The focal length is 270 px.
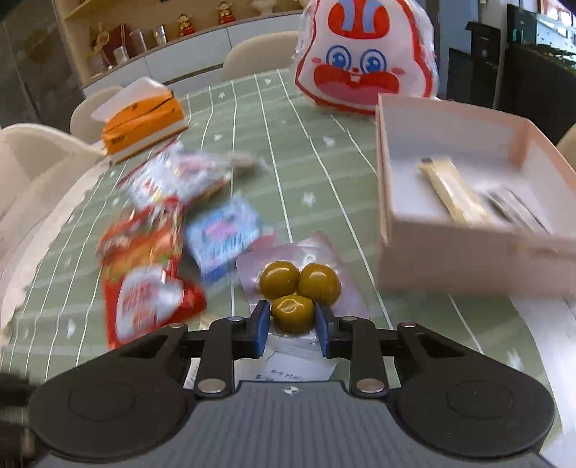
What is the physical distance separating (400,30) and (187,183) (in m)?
0.32

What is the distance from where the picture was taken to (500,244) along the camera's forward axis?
0.380ft

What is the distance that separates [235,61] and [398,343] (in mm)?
904

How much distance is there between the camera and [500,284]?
0.14 metres

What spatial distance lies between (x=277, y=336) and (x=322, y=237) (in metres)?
0.10

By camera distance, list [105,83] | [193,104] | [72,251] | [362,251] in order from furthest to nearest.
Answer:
1. [105,83]
2. [193,104]
3. [72,251]
4. [362,251]

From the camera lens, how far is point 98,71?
94.5 centimetres

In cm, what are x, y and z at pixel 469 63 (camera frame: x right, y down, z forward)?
(131.6, -133.2, 130.8)

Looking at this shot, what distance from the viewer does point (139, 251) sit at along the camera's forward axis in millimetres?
202

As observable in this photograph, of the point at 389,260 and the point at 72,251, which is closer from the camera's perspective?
the point at 389,260

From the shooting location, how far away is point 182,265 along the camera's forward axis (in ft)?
0.66

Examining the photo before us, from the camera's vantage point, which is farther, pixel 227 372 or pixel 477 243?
pixel 477 243

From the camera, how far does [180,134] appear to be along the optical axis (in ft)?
1.36

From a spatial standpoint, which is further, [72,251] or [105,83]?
[105,83]

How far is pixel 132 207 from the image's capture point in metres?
0.24

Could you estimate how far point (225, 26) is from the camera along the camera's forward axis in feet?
2.93

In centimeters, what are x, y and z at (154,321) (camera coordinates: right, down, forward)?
(-10.0, 5.7, 17.1)

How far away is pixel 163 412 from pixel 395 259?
13.8 cm

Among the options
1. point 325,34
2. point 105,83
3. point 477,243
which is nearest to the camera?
point 477,243

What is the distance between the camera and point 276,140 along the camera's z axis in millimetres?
333

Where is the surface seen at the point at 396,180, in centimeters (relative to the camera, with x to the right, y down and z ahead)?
(10.3, -6.2, 24.5)

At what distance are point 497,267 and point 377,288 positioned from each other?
83 mm

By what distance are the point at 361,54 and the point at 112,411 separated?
0.39 meters
